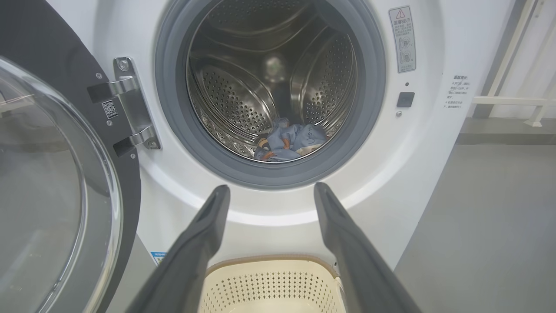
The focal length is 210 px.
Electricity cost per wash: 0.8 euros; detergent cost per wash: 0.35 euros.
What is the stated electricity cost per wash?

The stated electricity cost per wash is 0.8 euros.

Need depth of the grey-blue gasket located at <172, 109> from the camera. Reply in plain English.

The camera is separated from the grey-blue gasket located at <172, 109> by 0.320m.

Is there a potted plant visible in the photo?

No, there is no potted plant visible in the photo.

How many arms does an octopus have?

An octopus has eight arms.

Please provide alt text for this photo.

A two-fingered gripper faces an open front-loading washing machine with a few garments inside its drum.

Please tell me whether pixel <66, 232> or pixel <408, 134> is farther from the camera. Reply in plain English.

Of pixel <66, 232> and pixel <408, 134>, the camera is farther from pixel <408, 134>.

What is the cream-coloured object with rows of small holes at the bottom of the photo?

It is a basket.

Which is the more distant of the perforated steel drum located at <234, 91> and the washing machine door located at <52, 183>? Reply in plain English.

From the camera's viewpoint, the farther of the perforated steel drum located at <234, 91> and the washing machine door located at <52, 183> is the perforated steel drum.

